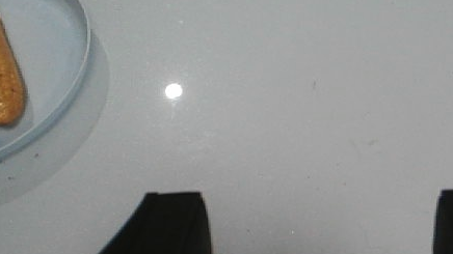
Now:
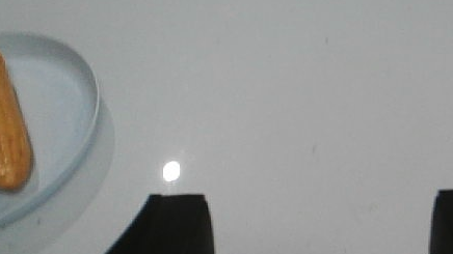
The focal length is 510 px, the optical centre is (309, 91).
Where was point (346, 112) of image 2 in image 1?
[346, 44]
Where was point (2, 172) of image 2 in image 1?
out of view
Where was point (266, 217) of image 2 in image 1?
[266, 150]
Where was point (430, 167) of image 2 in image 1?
[432, 99]
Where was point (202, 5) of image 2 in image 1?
out of view
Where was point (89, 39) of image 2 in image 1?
out of view
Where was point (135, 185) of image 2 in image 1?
[132, 119]
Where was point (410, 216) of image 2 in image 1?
[411, 148]
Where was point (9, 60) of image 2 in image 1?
out of view
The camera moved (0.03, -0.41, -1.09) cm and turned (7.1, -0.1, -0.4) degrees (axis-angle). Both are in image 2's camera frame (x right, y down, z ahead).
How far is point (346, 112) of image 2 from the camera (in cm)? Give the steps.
Match in image 1: (346, 44)
Lens distortion: small
With the camera's turn undone = (346, 44) rotated by (-7.1, 0.1, 0.4) degrees = (347, 108)
Shift in y = 108 - 112 = -4 px, too small to triangulate
Depth: about 41.8 cm
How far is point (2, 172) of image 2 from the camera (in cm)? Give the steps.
Match in image 1: out of view, so can't triangulate
Depth: about 35.4 cm
